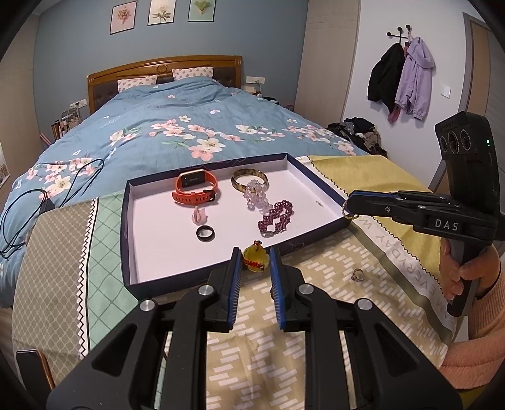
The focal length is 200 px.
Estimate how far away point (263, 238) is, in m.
0.240
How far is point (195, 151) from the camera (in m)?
0.526
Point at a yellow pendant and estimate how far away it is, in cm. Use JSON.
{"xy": [255, 257], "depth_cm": 12.5}
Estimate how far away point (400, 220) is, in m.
0.128
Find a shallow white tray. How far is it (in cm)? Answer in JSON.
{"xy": [151, 252], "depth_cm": 20.1}
